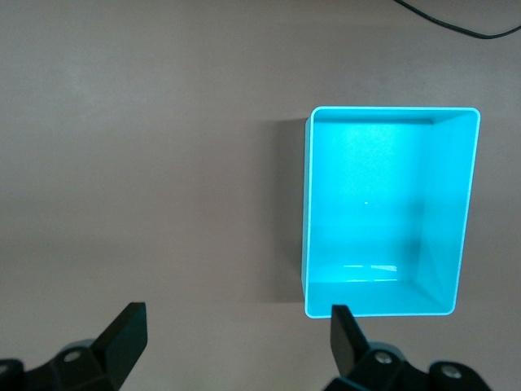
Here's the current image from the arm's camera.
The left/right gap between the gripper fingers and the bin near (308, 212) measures 3.2 in right.
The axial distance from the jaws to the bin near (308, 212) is 11.9 in.
